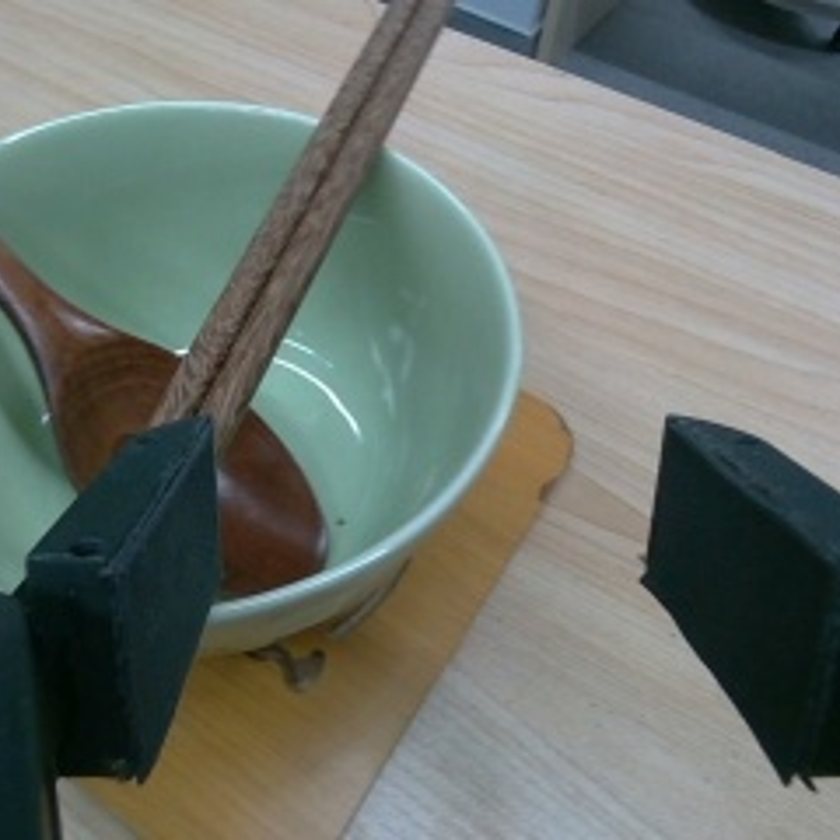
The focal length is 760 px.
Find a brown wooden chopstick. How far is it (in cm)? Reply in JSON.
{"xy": [222, 369], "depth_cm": 13.2}
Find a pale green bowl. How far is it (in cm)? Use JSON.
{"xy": [124, 194], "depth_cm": 17.4}
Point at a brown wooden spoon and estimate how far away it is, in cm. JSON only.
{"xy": [103, 372], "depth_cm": 15.2}
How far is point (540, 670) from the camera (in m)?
0.169
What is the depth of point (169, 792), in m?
0.147
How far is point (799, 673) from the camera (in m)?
0.072
